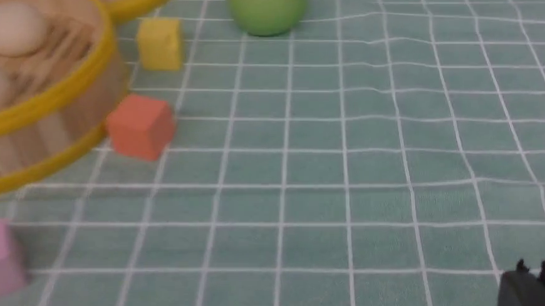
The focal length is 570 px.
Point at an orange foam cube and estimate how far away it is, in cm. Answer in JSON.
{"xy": [141, 124], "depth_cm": 43.5}
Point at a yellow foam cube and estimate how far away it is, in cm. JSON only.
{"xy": [158, 30], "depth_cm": 53.7}
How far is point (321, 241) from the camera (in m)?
0.38
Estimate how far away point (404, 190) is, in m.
0.41
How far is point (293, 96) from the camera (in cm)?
51.0
